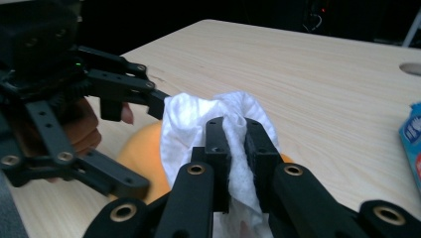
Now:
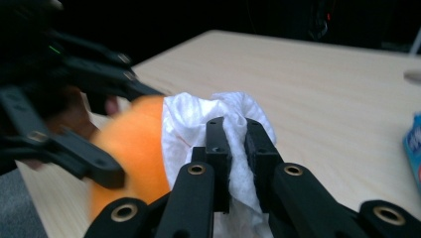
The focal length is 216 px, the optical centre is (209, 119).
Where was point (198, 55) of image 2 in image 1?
[191, 43]
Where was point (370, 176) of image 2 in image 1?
[367, 165]
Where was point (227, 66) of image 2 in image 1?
[222, 55]
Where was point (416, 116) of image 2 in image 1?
[414, 105]
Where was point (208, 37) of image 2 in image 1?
[201, 25]
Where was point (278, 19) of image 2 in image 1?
[273, 11]
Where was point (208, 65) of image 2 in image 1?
[201, 54]
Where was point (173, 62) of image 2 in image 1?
[165, 50]
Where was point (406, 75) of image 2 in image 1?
[401, 67]
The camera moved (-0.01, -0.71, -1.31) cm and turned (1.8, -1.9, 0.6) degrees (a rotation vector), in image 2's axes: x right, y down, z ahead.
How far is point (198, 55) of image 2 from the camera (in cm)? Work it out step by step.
Match in image 1: (191, 43)
Lens distortion: small
Without the rotation = (191, 43) rotated by (-1.8, 1.9, -0.6) degrees = (198, 51)
Parallax in y = 51 - 55 = -4 px, too small to triangulate
Estimated depth: about 56.8 cm
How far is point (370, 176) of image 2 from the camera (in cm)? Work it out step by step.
Match in image 1: (367, 165)
Lens distortion: small
Without the rotation = (367, 165) rotated by (-1.8, 1.9, -0.6) degrees = (380, 172)
Parallax in x = 380 - 370 = 10 px
Pixels from centre = 380 - 209 = 171 px
Depth = (focal length * move right - pixels from centre * move ahead) / parallax = (216 * (-0.01) - 171 * (-1.31)) / 10 = (-2.16 - (-224.01)) / 10 = 221.85 / 10 = 22.2 cm
